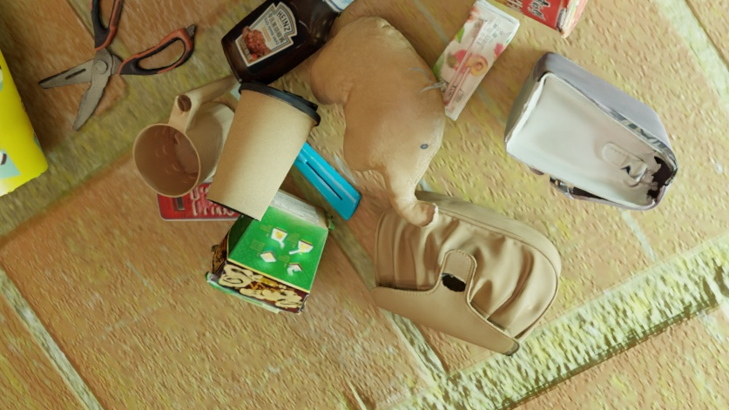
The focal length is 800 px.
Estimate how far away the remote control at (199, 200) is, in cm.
95.7
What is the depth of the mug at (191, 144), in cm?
88.8
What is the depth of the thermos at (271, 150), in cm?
83.5
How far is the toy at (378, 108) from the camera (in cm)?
82.3
